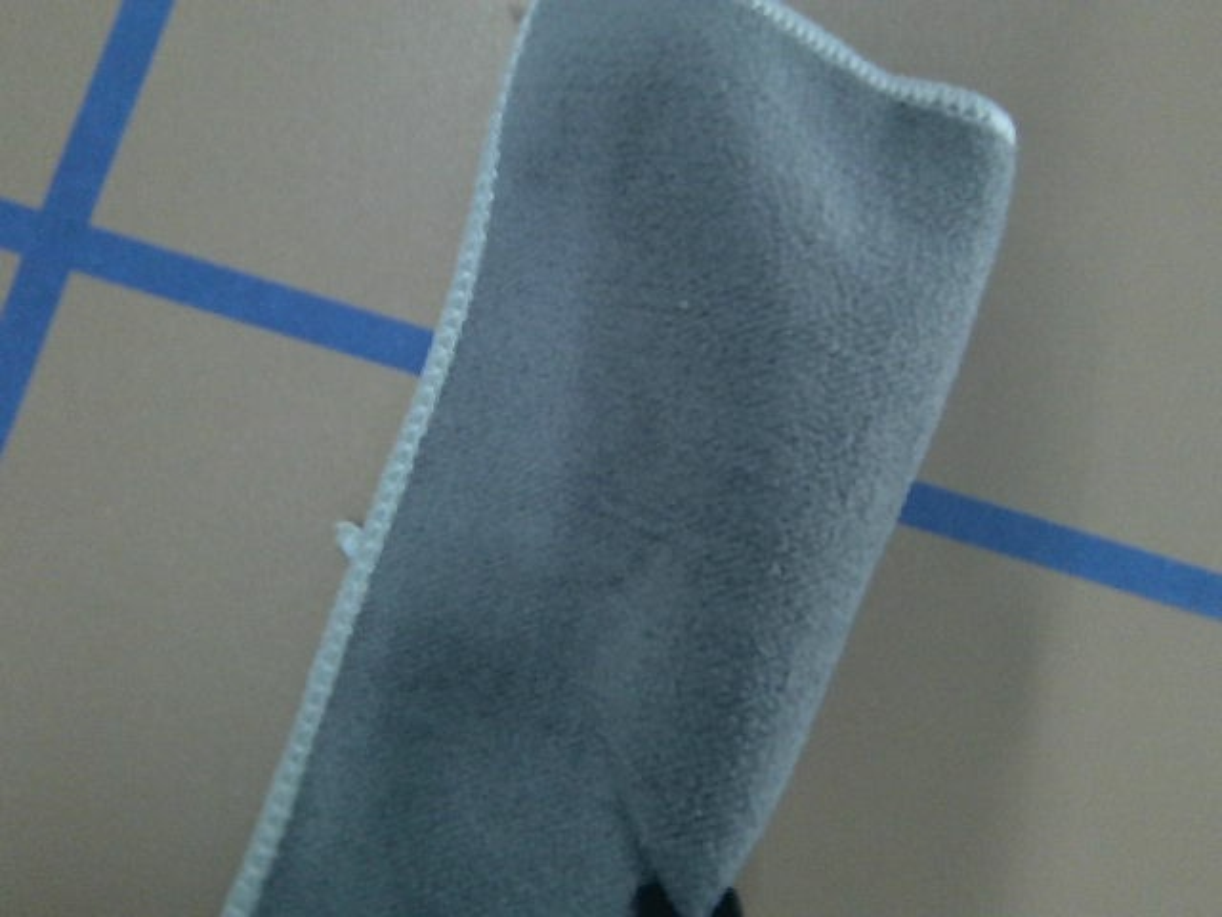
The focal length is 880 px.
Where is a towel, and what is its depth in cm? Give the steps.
Location: (728, 253)
Endpoints: (405, 426), (867, 582)
Apparent size = sqrt((867 - 405)^2 + (582 - 426)^2) = 488 px
True size: about 9.8 cm
Depth = focal length * true size / apparent size = 880 * 9.8 / 488 = 17.7 cm
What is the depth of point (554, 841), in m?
0.17
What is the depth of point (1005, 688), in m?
0.19
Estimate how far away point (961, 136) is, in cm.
19.0
